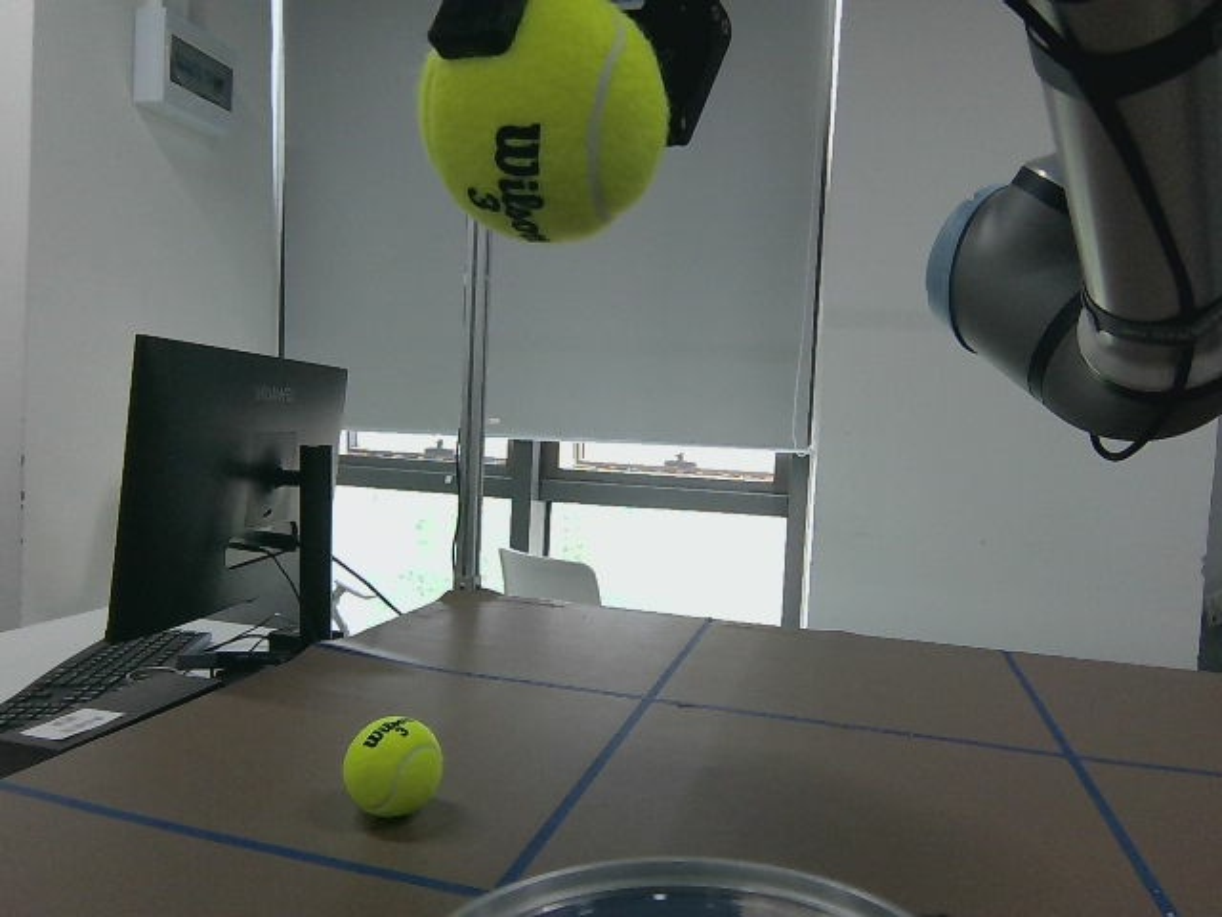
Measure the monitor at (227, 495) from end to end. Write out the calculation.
True size: about 31.7 cm
Edges: (219, 615), (237, 352)
Size in pixels = sqrt((237 - 219)^2 + (615 - 352)^2) = 264 px
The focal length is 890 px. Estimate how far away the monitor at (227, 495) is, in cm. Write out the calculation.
Depth = focal length * true size / size in pixels = 890 * 31.7 / 264 = 106.9 cm
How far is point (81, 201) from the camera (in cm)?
216.1
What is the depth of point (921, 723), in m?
0.882
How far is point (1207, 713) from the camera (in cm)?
96.1
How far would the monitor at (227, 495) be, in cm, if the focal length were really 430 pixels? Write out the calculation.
Depth = focal length * true size / size in pixels = 430 * 31.7 / 264 = 51.6 cm
